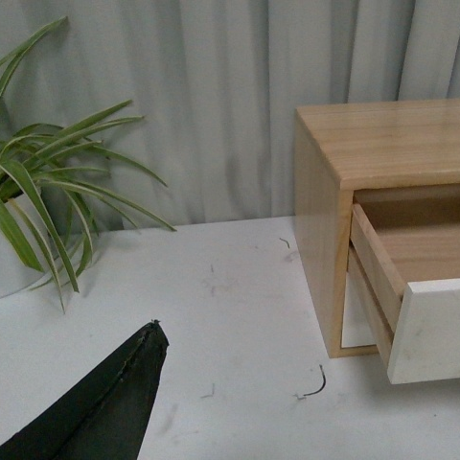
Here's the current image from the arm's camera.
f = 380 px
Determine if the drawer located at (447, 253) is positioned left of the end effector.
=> nope
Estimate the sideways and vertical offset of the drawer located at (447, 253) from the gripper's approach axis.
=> right 0.156 m, then down 0.126 m
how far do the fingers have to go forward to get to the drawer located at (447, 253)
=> 0.226 m
